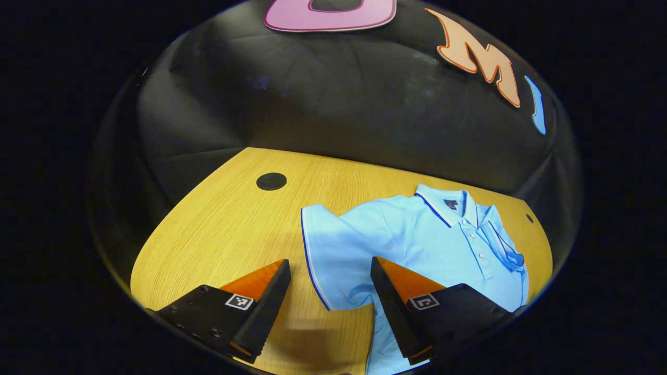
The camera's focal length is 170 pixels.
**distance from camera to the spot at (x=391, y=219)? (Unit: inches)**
9.0 inches

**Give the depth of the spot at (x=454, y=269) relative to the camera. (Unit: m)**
0.155 meters

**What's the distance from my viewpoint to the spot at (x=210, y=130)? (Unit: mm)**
305 millimeters

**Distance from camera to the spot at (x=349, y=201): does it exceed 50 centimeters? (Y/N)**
N

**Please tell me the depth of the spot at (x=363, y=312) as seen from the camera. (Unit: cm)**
11.7 centimeters

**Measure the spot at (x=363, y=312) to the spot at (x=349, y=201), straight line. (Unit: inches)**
7.1 inches

